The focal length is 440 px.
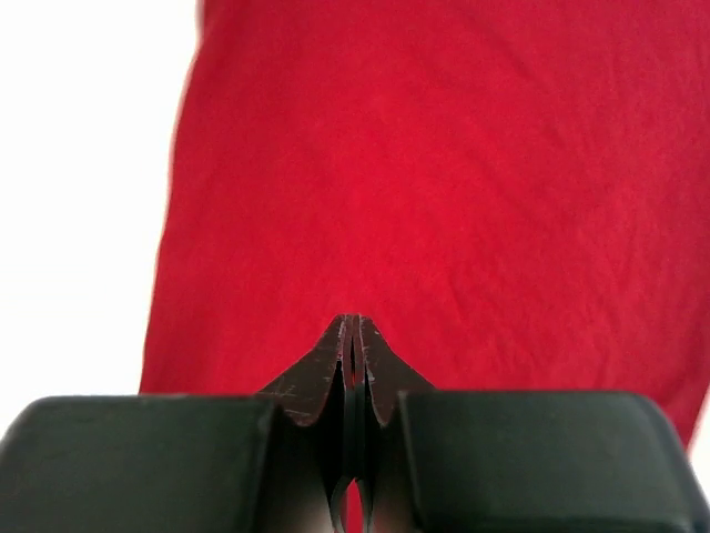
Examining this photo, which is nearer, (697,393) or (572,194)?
(572,194)

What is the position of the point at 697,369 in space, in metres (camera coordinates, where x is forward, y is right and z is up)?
(0.404, 0.324, -0.098)

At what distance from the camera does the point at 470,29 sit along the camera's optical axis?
275 millimetres

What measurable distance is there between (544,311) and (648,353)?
12.8 centimetres

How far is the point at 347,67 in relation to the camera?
26.0cm

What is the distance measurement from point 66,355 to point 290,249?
0.453 ft

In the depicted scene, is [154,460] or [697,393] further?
[697,393]

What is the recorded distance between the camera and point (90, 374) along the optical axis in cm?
24.5

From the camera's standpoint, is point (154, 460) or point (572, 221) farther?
point (572, 221)

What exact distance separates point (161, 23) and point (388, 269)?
191 mm

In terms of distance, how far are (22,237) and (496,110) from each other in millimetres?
290

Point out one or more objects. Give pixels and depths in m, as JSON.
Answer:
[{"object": "white desk", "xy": [78, 200], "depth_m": 0.230}, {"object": "dark red t-shirt", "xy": [444, 189], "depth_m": 0.291}]

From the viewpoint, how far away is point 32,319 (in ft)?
0.763

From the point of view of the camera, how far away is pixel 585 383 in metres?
0.362

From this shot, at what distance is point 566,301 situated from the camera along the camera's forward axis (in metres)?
0.341

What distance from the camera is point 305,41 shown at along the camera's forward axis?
25.0 cm

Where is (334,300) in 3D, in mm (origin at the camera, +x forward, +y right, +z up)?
(282, -11, -23)

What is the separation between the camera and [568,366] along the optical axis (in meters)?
0.353
